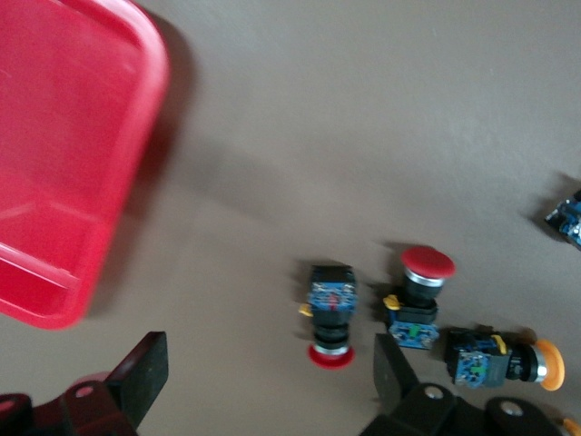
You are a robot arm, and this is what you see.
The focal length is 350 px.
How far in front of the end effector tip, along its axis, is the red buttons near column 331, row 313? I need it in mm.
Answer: 105 millimeters along the approach axis.
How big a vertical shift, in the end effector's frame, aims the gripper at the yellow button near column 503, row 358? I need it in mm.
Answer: Jog 56 millimeters down.
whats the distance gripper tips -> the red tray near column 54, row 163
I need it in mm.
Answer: About 231 millimeters.
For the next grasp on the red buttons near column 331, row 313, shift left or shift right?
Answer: My answer: right.
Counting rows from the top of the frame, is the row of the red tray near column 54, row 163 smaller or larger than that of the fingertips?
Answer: The row number is smaller for the red tray near column 54, row 163.
